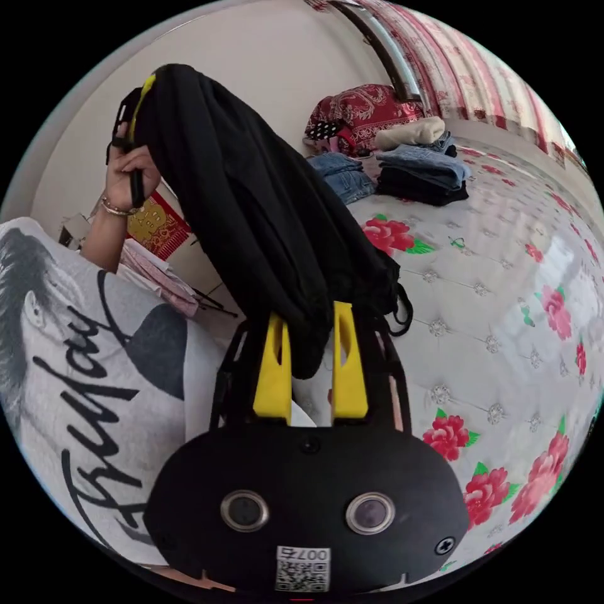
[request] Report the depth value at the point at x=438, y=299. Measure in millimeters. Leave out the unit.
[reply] 287
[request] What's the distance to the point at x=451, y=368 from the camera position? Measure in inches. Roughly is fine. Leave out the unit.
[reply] 9
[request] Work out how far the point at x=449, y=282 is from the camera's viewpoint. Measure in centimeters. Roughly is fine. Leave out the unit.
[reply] 29
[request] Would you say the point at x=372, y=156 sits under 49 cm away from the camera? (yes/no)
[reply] no
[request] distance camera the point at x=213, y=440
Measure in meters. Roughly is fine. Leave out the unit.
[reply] 0.04
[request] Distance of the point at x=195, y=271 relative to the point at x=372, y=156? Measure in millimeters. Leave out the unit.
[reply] 2269
